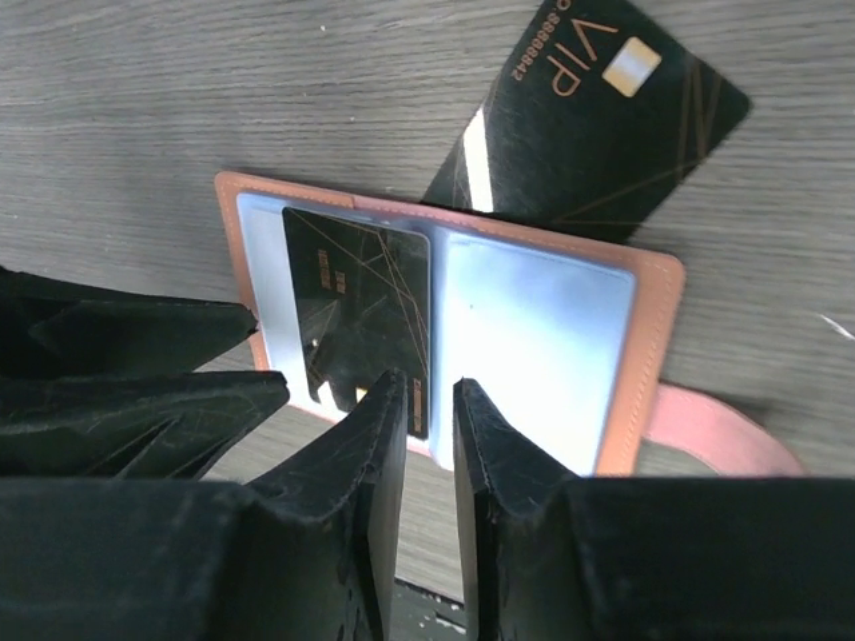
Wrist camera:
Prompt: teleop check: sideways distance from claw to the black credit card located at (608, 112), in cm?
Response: right 4

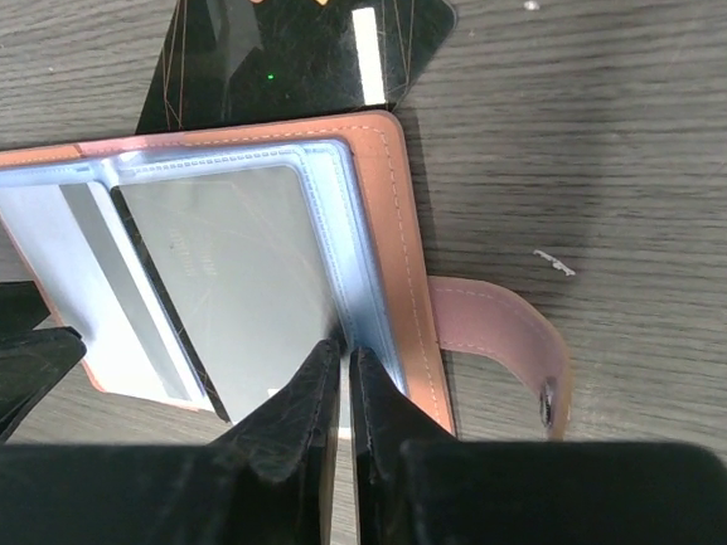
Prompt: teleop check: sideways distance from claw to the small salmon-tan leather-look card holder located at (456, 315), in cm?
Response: right 3

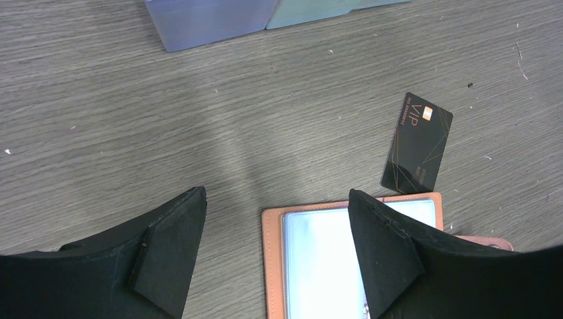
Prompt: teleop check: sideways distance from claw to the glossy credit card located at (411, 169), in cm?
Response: right 12

